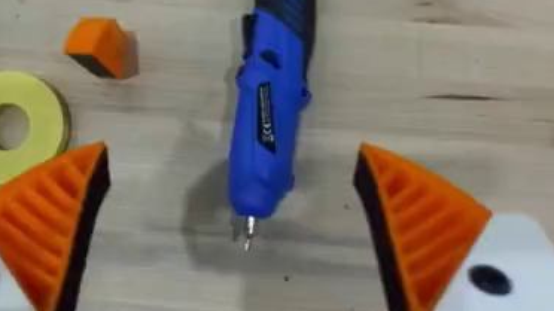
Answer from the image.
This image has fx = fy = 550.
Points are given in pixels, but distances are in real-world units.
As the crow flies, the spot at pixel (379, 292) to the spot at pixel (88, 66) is 0.277 m.
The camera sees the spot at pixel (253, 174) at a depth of 0.387 m.
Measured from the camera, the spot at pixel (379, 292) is 0.434 m away.
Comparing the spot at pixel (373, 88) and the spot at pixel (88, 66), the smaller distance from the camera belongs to the spot at pixel (88, 66).
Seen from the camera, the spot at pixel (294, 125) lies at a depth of 0.401 m.
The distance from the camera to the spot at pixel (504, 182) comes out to 0.446 m.
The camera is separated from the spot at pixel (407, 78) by 0.444 m.
